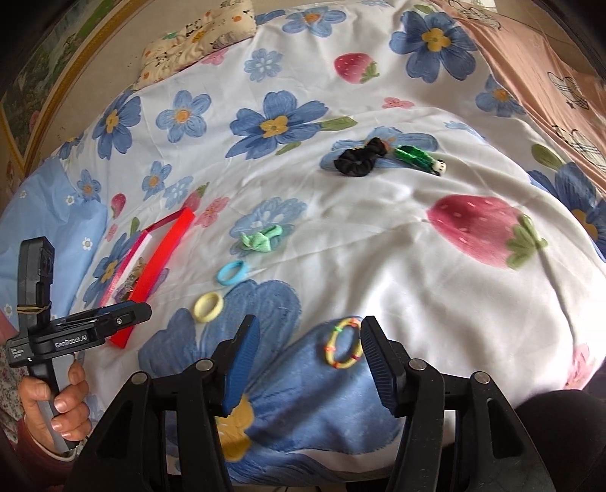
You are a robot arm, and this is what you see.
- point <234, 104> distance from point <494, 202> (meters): 0.653
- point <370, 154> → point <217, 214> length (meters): 0.268
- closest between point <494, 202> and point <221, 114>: point <494, 202>
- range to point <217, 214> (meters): 0.380
